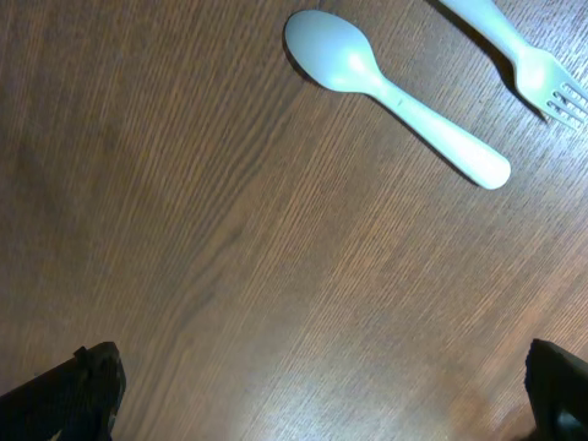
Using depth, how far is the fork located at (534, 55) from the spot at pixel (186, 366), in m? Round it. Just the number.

0.31

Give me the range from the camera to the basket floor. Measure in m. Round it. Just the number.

Basket floor not found.

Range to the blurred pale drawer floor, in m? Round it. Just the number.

Can't see any blurred pale drawer floor.

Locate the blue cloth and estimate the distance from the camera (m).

Not in the image.

